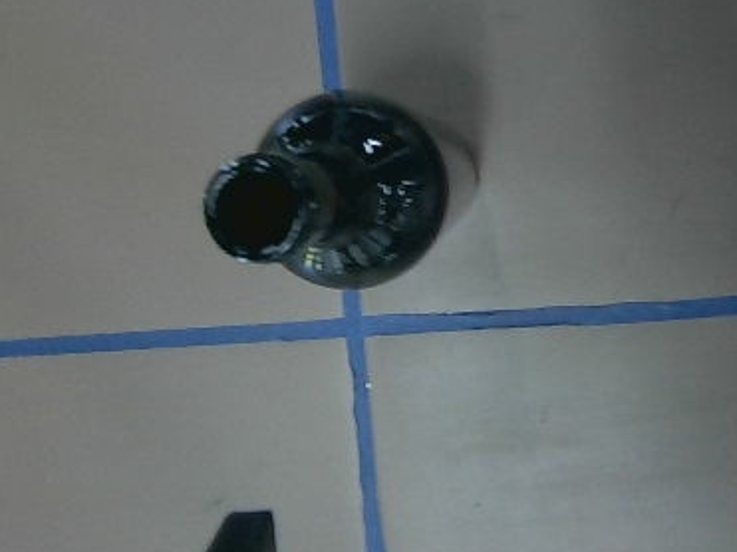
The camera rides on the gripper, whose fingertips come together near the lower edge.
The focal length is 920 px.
What is the depth value of the bottle at (x=342, y=191)? (in cm) Just the number.
Answer:
26.7
Give the lateral move that would center the gripper on the bottle at (x=342, y=191). (in cm)
Answer:
left by 5.2
how far up or down should you move the gripper, in its own frame, to line up on the bottle at (x=342, y=191)? (in cm)
Answer:
up by 4.8
